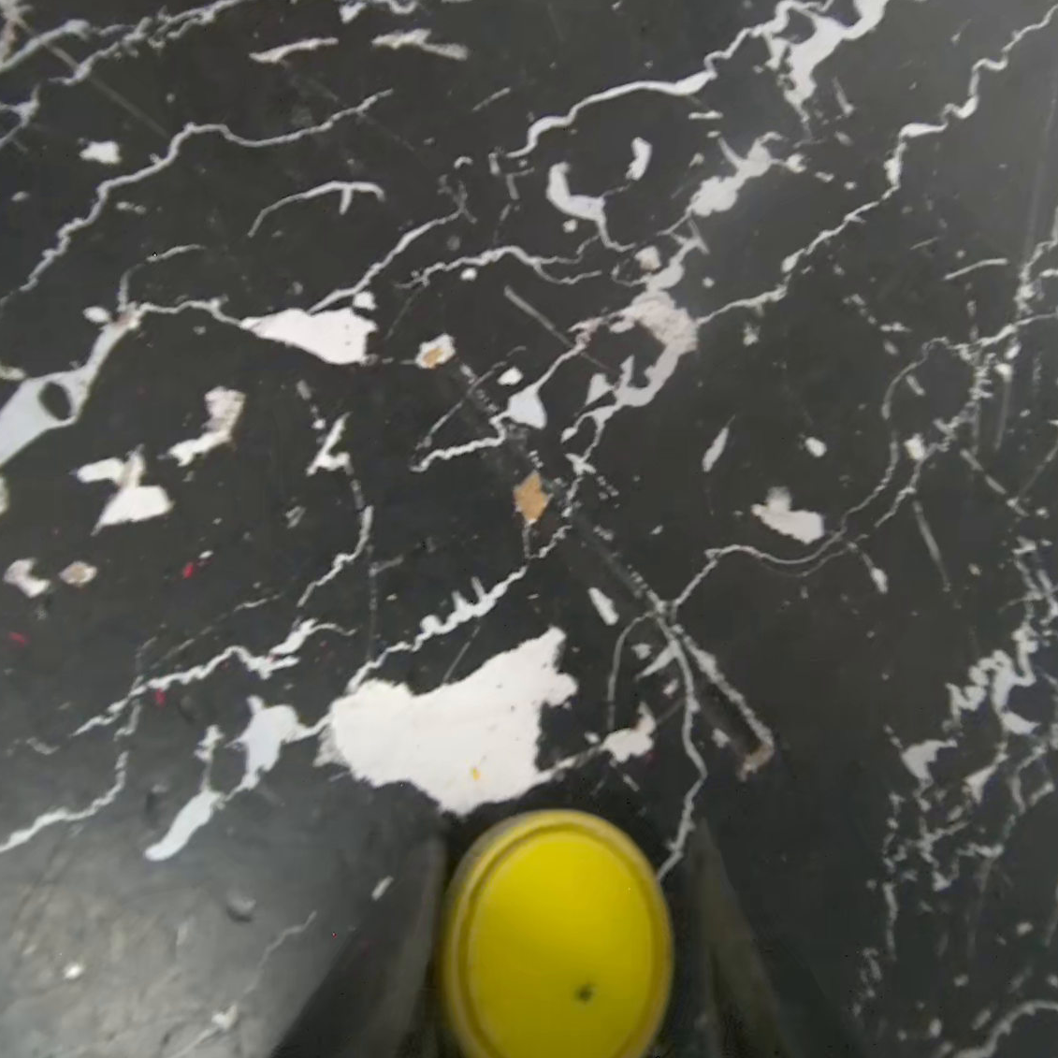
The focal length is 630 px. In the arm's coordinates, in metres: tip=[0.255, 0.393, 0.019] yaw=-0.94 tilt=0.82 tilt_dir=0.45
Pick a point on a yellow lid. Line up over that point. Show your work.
Yellow lid: pixel (557, 944)
Where the gripper would land: (579, 878)
Error right in the image ≈ -0.004 m
Error up in the image ≈ -0.006 m
Image right, in the arm's axes = (cos(yaw), sin(yaw)) = (cos(-0.94), sin(-0.94)) = (0.590, -0.808)
Image up, in the arm's axes = (-sin(yaw), cos(yaw)) = (0.808, 0.590)
Move = error right × image right + error up × image up = -0.004 × (0.590, -0.808) + (-0.006) × (0.808, 0.590) = (-0.007, 0.000) m
Target = tip + move = (0.255, 0.393) + (-0.007, 0.000) = (0.248, 0.393) m
Length of the move = √((-0.007)² + 0.000²) = 0.007 m
Lined up to begin with (within 0.02 m)? 0.007 < 0.02, so yes
